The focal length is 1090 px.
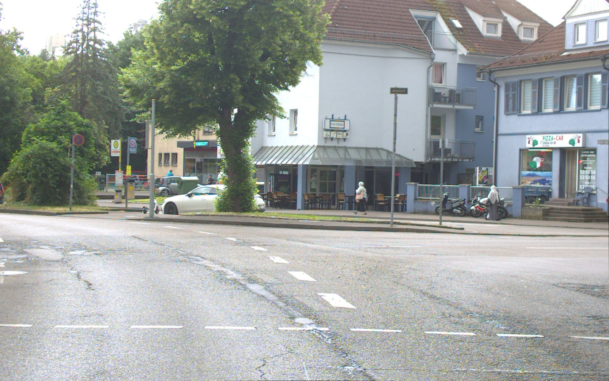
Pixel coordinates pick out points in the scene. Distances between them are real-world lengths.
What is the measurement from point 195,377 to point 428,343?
275 cm

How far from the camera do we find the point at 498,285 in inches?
633

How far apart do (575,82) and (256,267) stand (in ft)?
118

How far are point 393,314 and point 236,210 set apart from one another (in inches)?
1062

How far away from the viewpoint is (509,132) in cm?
5453

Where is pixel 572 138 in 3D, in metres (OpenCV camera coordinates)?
(12.41, -2.18, 49.98)

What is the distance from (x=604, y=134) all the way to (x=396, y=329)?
39.8m

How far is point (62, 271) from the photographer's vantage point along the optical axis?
16.3 m

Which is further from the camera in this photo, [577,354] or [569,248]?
[569,248]

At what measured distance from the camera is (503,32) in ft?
205

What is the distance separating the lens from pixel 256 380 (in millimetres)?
7858

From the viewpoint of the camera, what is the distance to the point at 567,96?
50.5 metres

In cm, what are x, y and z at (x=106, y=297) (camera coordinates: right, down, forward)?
(-232, 130, 1281)

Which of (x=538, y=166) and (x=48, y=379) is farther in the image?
(x=538, y=166)

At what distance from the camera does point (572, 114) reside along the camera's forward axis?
50.2 metres

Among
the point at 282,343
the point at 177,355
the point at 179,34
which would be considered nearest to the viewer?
the point at 177,355

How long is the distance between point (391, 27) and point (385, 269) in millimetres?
42105

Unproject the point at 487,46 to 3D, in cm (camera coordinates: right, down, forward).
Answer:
(1028, -774, 6041)

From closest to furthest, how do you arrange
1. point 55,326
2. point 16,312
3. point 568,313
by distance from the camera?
point 55,326, point 16,312, point 568,313

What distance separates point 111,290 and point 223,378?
6.23 m

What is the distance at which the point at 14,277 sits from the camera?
1539 centimetres

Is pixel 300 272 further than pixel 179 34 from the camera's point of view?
No

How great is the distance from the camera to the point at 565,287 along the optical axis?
53.5ft
